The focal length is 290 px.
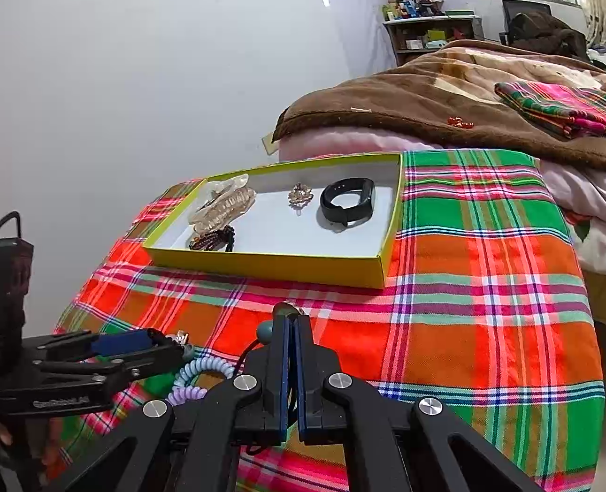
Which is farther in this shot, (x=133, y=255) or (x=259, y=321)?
(x=133, y=255)

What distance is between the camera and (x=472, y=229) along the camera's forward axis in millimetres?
215

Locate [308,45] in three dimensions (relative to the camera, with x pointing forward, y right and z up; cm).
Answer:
(127.6, 4.2, 107.1)

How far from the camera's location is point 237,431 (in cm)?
6.2

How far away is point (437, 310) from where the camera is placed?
173 mm

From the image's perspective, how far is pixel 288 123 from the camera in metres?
0.57

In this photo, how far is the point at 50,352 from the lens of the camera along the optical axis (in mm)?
144

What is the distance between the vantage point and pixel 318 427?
63 millimetres

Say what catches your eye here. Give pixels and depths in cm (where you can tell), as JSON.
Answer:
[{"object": "folded plaid cloth", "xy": [572, 111]}, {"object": "yellow-green tray", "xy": [272, 266], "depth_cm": 23.0}]

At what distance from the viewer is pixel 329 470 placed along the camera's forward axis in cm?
12.0

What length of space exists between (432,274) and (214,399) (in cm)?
17.6

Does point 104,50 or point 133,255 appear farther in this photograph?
point 104,50

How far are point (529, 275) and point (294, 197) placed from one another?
0.25 meters

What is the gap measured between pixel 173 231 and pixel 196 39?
995 mm

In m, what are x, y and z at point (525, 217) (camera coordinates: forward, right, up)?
(0.200, 0.198, 0.026)

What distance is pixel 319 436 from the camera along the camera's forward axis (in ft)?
0.21

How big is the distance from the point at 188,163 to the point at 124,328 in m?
0.92

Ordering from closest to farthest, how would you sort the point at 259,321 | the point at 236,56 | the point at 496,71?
the point at 259,321 < the point at 496,71 < the point at 236,56
